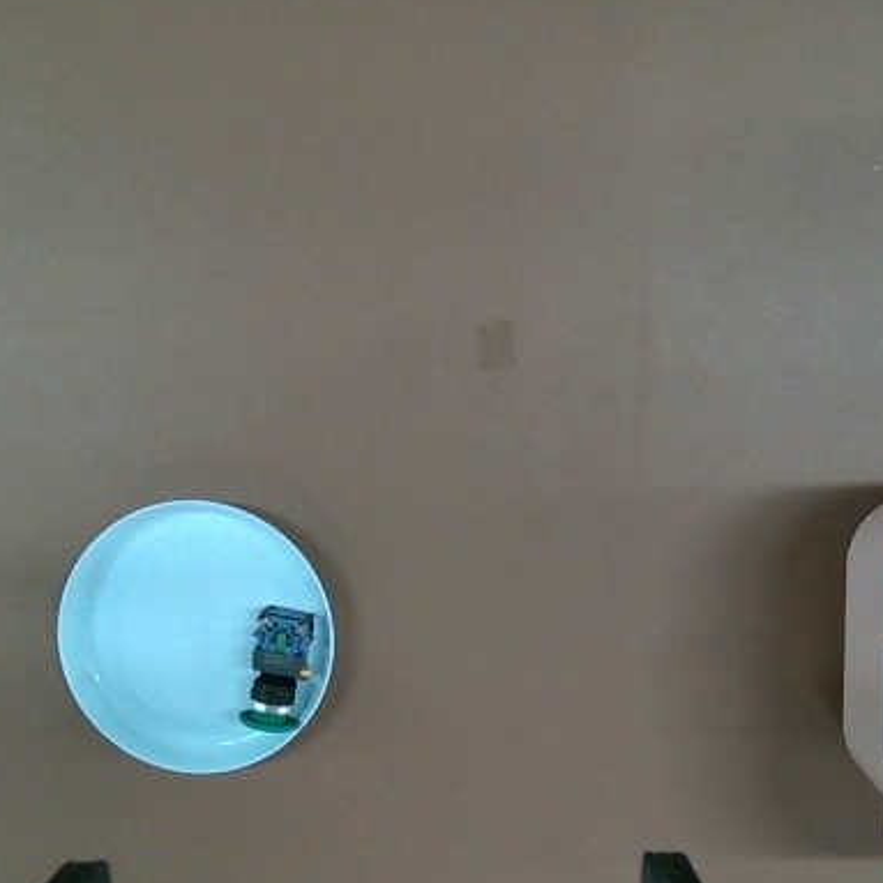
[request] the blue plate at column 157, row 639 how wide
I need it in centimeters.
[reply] Approx. 18.5 cm.
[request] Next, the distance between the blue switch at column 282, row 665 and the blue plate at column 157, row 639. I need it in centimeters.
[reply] Approx. 9.6 cm.
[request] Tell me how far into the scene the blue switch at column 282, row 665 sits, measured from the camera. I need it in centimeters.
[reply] Approx. 57.6 cm.
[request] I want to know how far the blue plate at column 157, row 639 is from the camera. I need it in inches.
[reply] Approx. 23.9 in.
